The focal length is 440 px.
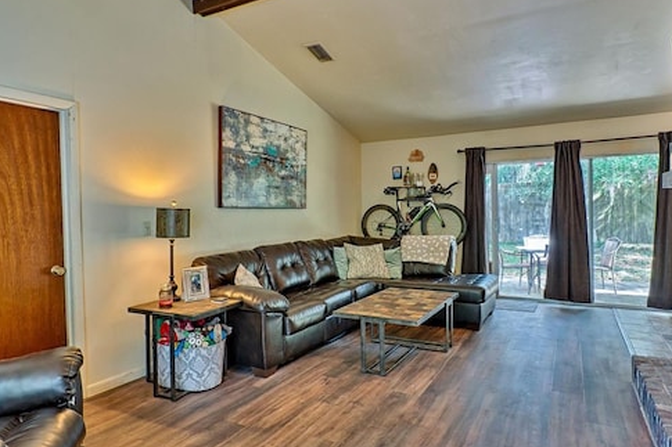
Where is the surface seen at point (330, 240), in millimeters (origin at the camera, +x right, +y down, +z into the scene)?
(-76, 224, 5820)

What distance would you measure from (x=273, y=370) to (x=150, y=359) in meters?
0.93

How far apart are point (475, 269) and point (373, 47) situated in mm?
3454

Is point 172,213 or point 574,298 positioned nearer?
point 172,213

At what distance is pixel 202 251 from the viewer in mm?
4086

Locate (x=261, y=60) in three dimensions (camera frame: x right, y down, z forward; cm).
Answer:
(-81, -177, 484)

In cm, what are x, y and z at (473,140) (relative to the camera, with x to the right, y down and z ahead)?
(199, -120, 651)

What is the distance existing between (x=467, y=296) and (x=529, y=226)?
2138mm

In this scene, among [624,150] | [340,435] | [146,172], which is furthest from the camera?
[624,150]

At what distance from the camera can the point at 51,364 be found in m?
1.83

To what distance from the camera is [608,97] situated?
507cm

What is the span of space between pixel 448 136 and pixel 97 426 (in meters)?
5.73

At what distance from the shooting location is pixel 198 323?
3305 millimetres

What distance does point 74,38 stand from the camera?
119 inches

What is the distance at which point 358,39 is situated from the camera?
14.2 ft

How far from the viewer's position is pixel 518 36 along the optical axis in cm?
406

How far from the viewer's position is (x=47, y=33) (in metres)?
2.86

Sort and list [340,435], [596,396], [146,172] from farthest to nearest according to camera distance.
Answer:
[146,172] → [596,396] → [340,435]

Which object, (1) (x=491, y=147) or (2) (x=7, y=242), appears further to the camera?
(1) (x=491, y=147)

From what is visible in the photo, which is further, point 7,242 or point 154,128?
point 154,128

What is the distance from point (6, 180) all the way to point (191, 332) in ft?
4.92

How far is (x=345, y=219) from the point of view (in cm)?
686

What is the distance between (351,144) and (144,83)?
390 centimetres
